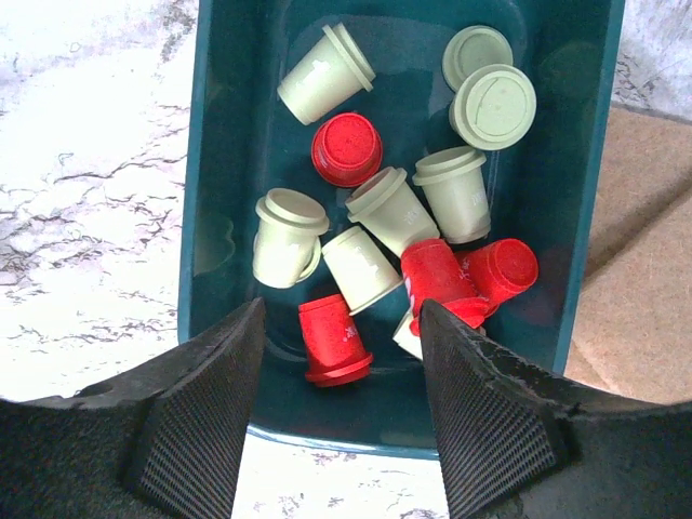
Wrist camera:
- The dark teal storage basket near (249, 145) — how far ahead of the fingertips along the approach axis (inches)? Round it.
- 4 inches
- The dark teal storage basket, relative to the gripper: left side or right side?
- left
